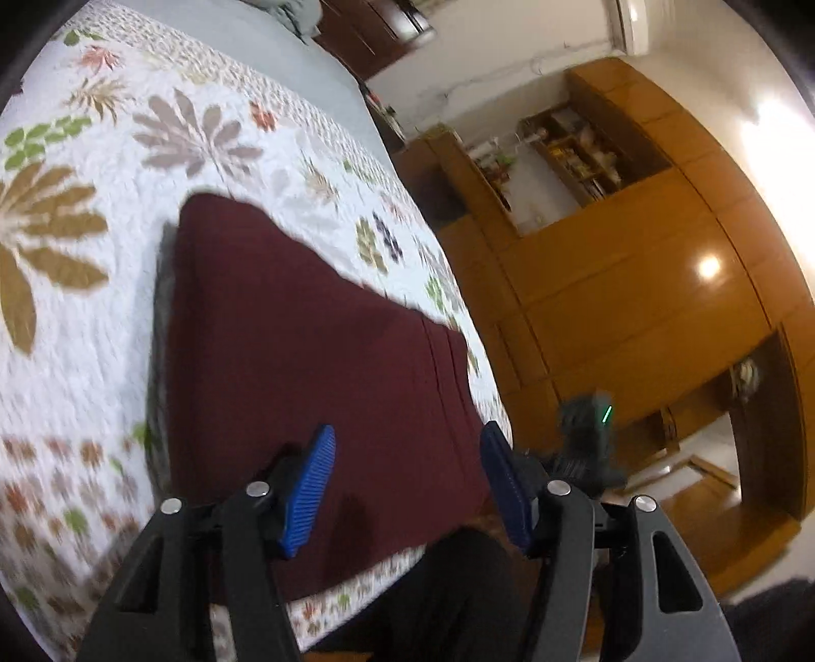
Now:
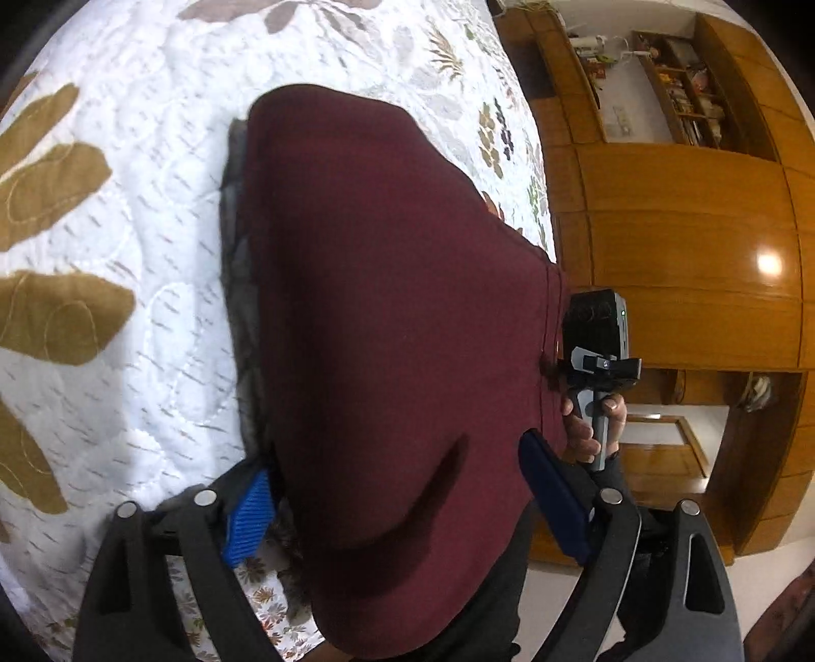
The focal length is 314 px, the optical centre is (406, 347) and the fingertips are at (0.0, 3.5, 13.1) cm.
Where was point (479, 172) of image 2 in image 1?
[359, 270]
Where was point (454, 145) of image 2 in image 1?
[329, 249]
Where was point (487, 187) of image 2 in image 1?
[368, 280]
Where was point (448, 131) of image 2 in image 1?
[322, 239]
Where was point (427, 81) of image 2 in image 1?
[300, 206]
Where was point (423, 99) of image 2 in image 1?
[296, 218]
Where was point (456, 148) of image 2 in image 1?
[330, 251]
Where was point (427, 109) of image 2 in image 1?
[300, 224]
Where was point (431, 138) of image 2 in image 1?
[302, 244]
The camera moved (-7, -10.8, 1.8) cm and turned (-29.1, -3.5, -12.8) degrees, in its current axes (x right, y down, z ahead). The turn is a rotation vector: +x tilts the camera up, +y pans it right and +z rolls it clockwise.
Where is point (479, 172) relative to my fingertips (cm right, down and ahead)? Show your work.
In image 1: (359, 270)
Lens distortion: too large to triangulate
Depth ≈ 27.4 cm
Right of the camera ≈ 7.4 cm
Down from the camera ≈ -17.5 cm
From the fingertips = (right, down, depth) - fingertips = (7.4, -17.5, 27.4) - (0.0, 3.5, 13.1) = (7.4, -21.0, 14.3) cm
If I closed now, would that point be between the fingertips? no
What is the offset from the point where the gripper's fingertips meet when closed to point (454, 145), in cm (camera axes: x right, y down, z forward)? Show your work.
In image 1: (329, 249)
Lens distortion: too large to triangulate
Depth ≈ 23.0 cm
Right of the camera ≈ 4.2 cm
Down from the camera ≈ -17.5 cm
From the fingertips = (right, down, depth) - fingertips = (4.2, -17.5, 23.0) - (0.0, 3.5, 13.1) = (4.2, -21.0, 9.9) cm
If I closed now, would that point be between the fingertips? no
